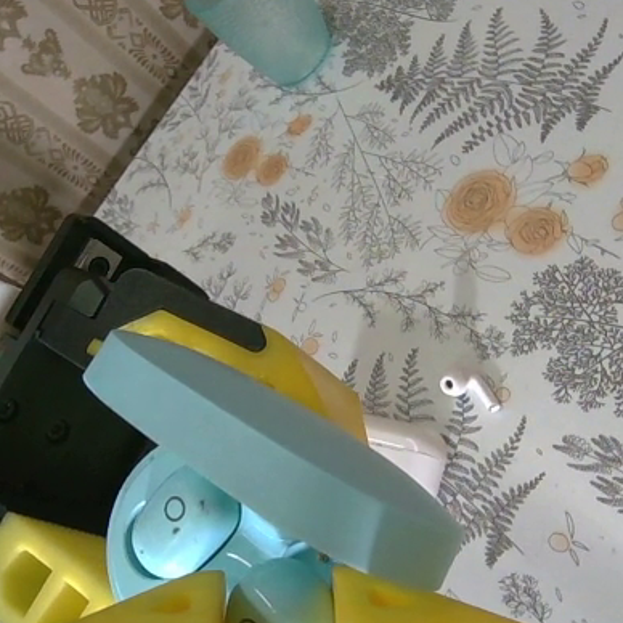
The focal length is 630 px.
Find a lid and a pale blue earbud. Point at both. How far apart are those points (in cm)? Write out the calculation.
Lid: pixel (268, 450), depth: about 7.2 cm
Pale blue earbud: pixel (190, 517), depth: about 10.6 cm
Offset across the image: about 2.1 cm
Depth offset = 10.6 - 7.2 = 3.4 cm
Distance = sqrt(offset across the image^2 + depth offset^2) = sqrt(2.1^2 + 3.4^2) = 4.0 cm
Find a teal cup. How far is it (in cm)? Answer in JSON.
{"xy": [268, 16], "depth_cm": 43.0}
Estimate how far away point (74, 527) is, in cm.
14.7
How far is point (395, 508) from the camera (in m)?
0.07
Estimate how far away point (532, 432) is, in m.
0.29
